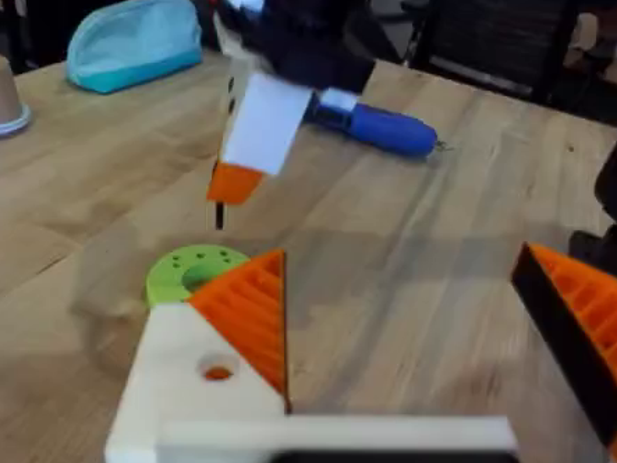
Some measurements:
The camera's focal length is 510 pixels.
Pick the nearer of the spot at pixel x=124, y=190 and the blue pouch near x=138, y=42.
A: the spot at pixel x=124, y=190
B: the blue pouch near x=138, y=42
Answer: A: the spot at pixel x=124, y=190
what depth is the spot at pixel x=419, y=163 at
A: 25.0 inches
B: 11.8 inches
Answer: A: 25.0 inches
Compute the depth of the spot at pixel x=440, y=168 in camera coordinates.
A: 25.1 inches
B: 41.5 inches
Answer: A: 25.1 inches
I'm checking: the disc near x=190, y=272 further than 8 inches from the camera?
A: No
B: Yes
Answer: B: Yes
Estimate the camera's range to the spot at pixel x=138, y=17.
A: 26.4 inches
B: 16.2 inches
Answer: A: 26.4 inches
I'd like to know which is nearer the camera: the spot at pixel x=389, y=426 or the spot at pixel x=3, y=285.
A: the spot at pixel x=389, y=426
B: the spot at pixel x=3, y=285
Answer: A: the spot at pixel x=389, y=426
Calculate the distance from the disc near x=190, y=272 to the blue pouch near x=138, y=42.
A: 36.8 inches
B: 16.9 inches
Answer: B: 16.9 inches
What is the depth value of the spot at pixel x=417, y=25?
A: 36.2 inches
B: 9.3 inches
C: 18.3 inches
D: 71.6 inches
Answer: D: 71.6 inches
